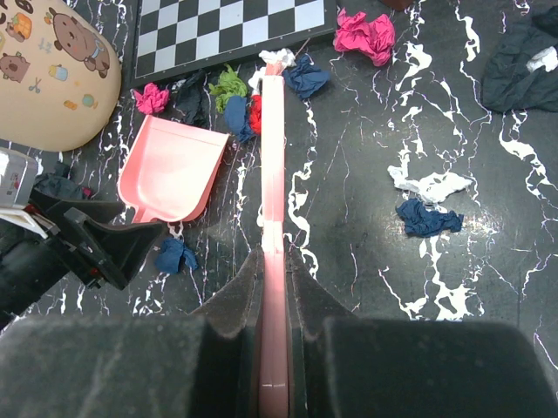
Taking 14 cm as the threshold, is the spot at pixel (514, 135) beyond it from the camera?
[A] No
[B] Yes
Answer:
B
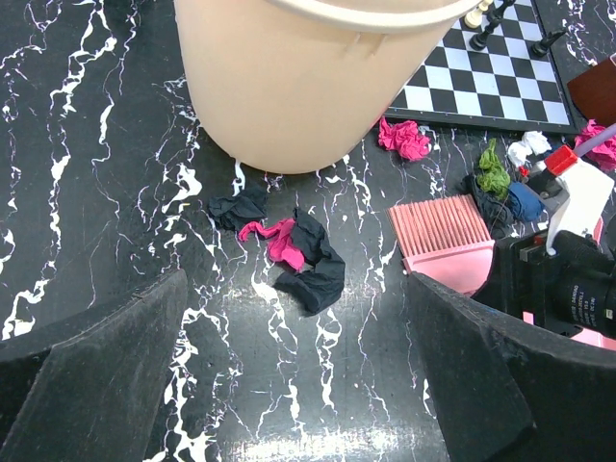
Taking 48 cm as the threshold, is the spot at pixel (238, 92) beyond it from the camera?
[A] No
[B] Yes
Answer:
A
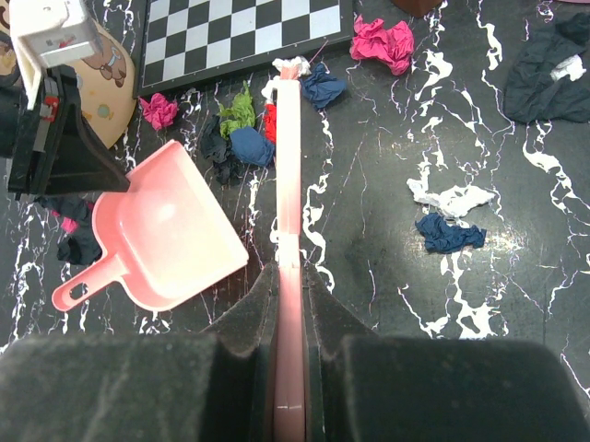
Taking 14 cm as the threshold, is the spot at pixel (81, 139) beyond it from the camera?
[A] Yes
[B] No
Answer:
A
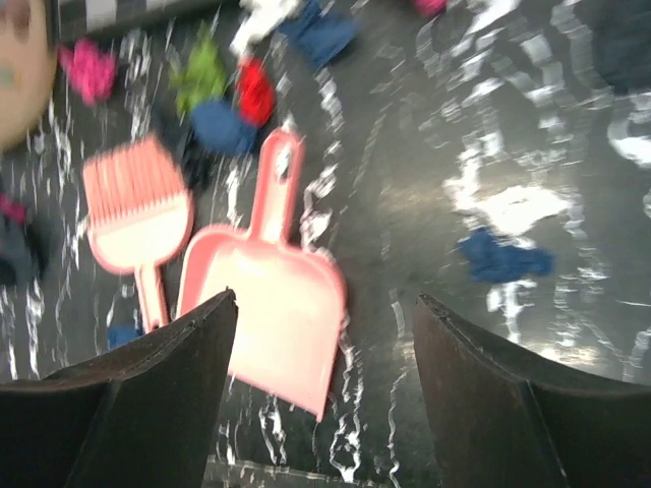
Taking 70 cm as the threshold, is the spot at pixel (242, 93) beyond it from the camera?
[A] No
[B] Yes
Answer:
A
